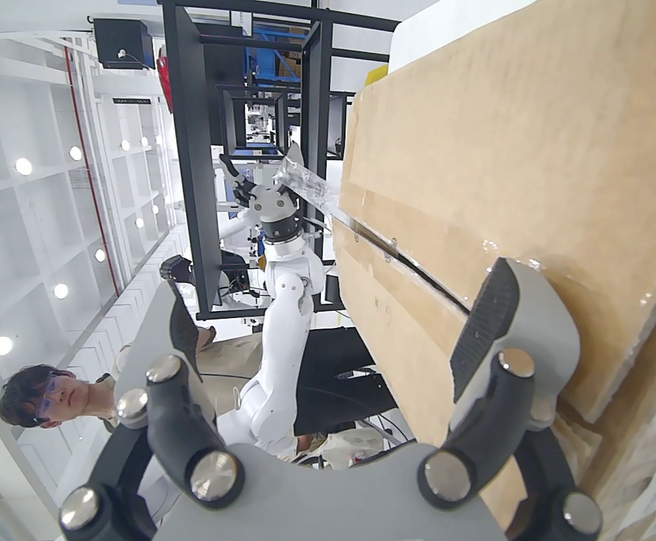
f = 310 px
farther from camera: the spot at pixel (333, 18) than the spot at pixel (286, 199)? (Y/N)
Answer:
Y
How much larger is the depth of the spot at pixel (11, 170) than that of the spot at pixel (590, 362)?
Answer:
311.8 centimetres
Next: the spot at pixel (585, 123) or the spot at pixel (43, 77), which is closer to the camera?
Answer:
The spot at pixel (585, 123)
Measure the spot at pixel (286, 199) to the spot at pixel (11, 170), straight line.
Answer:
431.1 centimetres
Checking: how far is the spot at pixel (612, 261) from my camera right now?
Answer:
7.8 centimetres
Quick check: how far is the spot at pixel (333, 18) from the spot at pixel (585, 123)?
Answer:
79.3 centimetres
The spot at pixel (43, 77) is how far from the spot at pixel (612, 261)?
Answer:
525.3 centimetres
